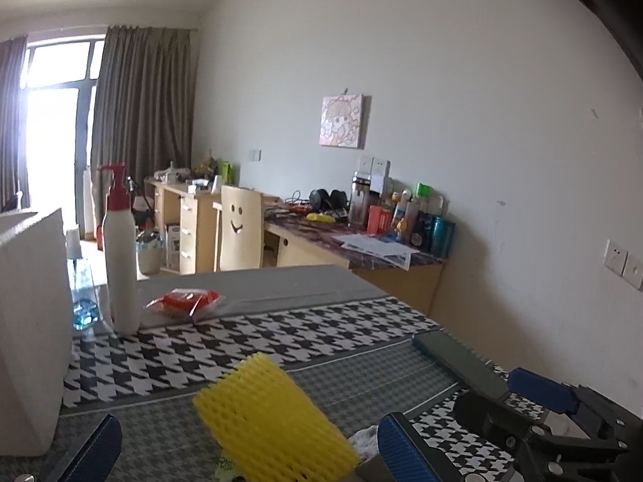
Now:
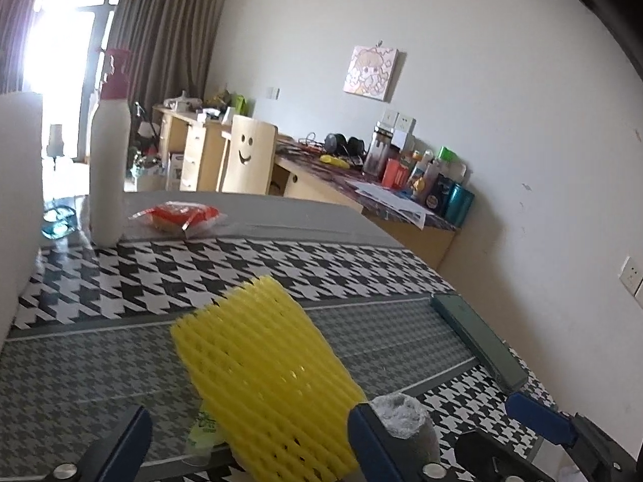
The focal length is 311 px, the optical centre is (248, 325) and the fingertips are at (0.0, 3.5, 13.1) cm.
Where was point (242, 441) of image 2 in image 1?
[252, 472]
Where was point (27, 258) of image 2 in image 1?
[66, 348]
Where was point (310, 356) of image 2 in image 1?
[294, 407]
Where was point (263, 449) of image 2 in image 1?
[267, 476]
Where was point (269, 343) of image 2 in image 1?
[264, 401]
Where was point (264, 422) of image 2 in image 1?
[266, 457]
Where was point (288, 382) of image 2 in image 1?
[280, 427]
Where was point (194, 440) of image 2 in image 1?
[218, 477]
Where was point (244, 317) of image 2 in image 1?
[244, 385]
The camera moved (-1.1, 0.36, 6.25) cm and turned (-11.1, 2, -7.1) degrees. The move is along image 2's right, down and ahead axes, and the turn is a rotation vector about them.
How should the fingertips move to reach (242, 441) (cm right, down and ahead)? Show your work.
In image 1: (252, 472)
Lens distortion: too large to triangulate
Estimated depth ≈ 13.3 cm
Right of the camera ≈ -0.3 cm
Down from the camera ≈ 5.3 cm
Offset = (right, down, depth) - fingertips = (-0.3, 5.3, 13.3) - (0.0, 3.5, 13.1) = (-0.3, 1.8, 0.2) cm
Between the fingers? maybe
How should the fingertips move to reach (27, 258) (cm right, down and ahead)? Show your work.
In image 1: (66, 348)
Lens distortion: too large to triangulate
Estimated depth ≈ 20.8 cm
Right of the camera ≈ -18.5 cm
Down from the camera ≈ -5.6 cm
Offset = (right, down, depth) - fingertips = (-18.5, -5.6, 20.8) - (0.0, 3.5, 13.1) = (-18.5, -9.1, 7.7) cm
Between the fingers? no
